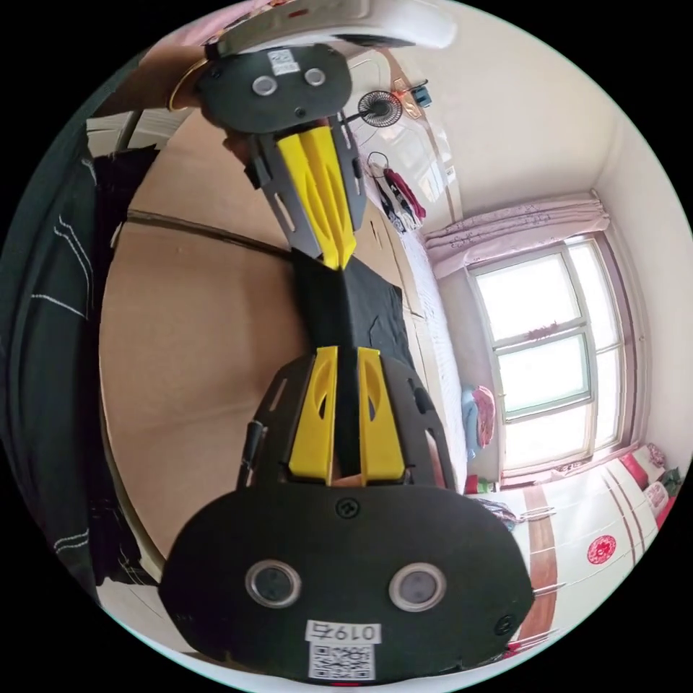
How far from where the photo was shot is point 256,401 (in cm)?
28.7

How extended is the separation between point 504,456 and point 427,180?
17.403 feet

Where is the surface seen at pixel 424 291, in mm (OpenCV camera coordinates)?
(896, -701, 2119)

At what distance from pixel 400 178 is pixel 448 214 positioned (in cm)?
220.1

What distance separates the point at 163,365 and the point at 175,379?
0.022m

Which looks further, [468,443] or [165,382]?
[468,443]

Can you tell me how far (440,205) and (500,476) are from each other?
540.0 cm

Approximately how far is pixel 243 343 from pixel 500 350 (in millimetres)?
4661

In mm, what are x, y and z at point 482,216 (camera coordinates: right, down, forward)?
(2710, -2691, 2903)

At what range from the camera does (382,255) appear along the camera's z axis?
101.7 cm

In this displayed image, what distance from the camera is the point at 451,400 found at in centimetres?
213.7

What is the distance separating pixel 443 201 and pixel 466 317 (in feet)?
7.271

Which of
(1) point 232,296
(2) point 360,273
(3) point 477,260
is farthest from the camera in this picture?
(3) point 477,260

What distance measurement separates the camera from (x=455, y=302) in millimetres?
3687

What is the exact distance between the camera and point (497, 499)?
7.967 feet

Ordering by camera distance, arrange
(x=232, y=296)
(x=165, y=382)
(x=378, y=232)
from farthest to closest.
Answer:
1. (x=378, y=232)
2. (x=232, y=296)
3. (x=165, y=382)

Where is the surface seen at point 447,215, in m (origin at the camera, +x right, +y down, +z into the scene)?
(1.935, -2.593, 3.026)

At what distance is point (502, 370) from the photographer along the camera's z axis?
11.413 feet

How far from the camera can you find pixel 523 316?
3262mm

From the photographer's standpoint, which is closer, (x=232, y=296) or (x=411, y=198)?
(x=232, y=296)

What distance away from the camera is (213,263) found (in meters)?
0.261

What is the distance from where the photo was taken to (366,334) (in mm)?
483

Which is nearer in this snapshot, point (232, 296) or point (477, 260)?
point (232, 296)
